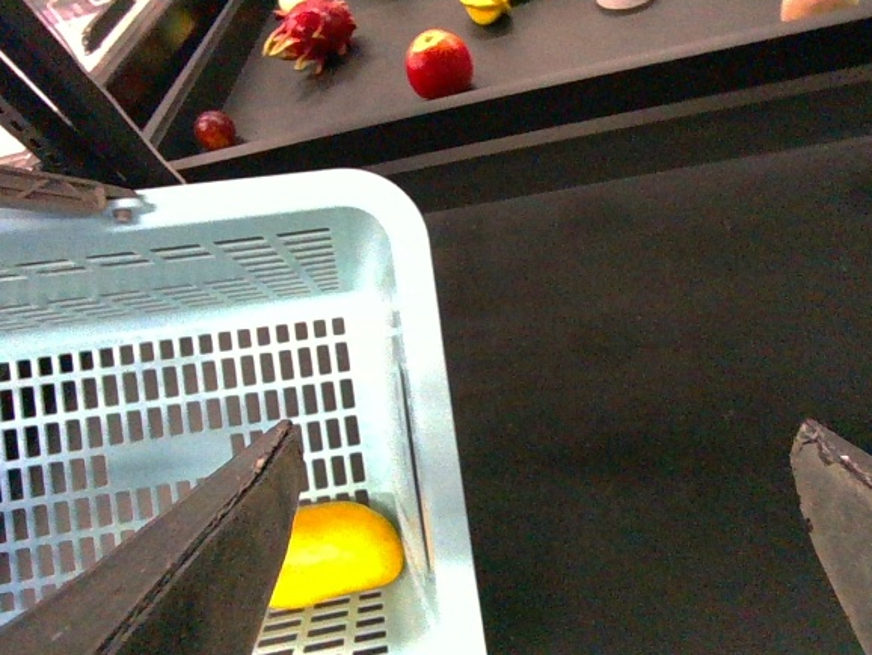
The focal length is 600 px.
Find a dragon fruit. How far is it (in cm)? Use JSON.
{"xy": [313, 32], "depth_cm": 96.4}
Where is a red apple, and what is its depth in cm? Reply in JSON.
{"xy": [438, 58], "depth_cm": 81.0}
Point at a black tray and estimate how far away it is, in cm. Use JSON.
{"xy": [702, 17], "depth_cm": 79.5}
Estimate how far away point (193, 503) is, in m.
0.077
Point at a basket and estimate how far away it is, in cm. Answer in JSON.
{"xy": [249, 304], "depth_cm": 43.0}
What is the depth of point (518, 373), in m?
0.548
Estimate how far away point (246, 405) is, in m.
0.441
